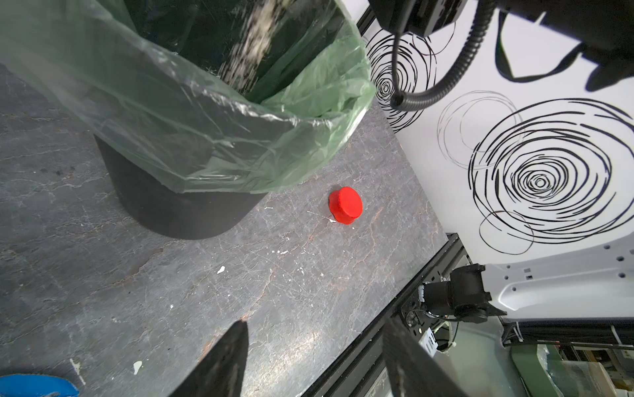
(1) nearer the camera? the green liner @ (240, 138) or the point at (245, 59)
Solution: The green liner @ (240, 138).
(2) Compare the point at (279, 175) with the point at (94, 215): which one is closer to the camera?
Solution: The point at (279, 175).
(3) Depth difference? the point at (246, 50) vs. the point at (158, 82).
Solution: About 5.6 in.
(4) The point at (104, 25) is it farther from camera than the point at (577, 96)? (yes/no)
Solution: No.
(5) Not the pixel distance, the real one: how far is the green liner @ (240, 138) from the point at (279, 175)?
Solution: About 1.8 in.
